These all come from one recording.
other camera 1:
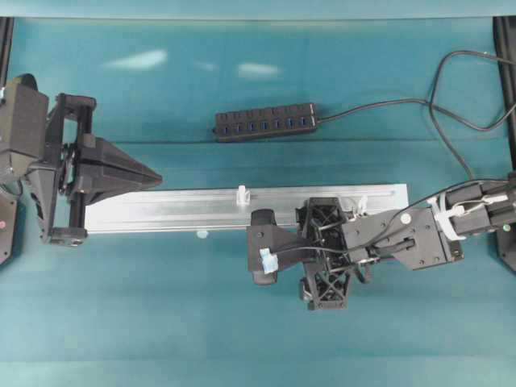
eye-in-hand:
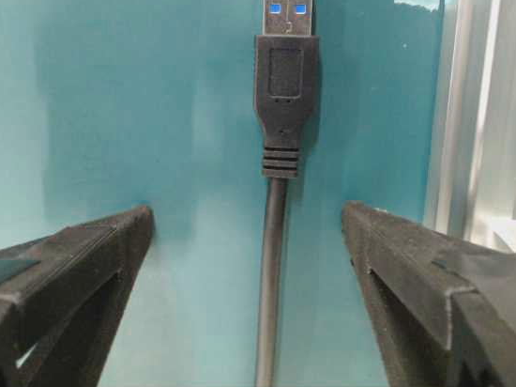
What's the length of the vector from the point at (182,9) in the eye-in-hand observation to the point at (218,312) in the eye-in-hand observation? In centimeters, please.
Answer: About 8.6 cm.
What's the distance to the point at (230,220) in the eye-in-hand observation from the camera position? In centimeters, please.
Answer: The point at (230,220) in the eye-in-hand observation sits about 17.0 cm away.
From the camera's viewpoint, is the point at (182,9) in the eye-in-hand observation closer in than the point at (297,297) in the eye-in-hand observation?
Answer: yep
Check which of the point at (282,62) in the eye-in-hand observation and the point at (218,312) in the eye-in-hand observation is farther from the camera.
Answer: The point at (218,312) in the eye-in-hand observation, by depth.
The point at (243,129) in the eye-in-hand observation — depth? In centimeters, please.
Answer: It's roughly 16.1 cm from the lens.
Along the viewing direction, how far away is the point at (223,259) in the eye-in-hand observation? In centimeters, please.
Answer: Estimated at 17.4 cm.
